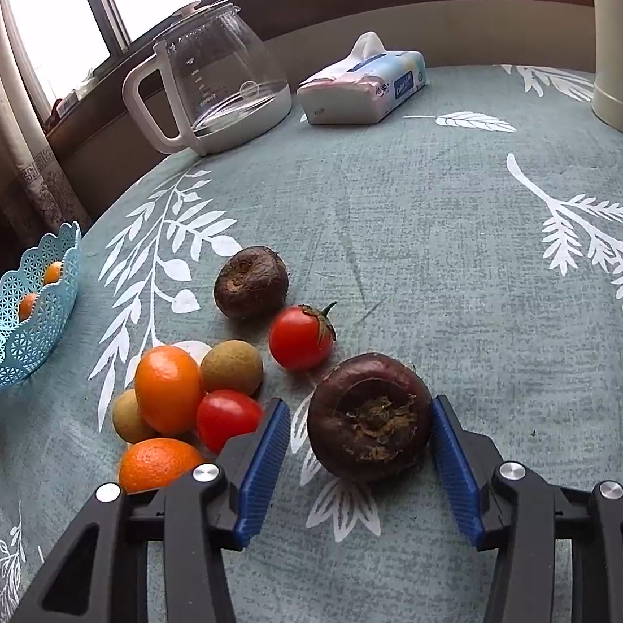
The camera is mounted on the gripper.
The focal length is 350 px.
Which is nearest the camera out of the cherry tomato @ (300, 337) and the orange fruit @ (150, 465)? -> Of the cherry tomato @ (300, 337) and the orange fruit @ (150, 465), the lower depth value goes to the orange fruit.
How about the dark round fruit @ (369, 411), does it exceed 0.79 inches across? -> Yep.
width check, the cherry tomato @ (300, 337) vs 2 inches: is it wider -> Nope.
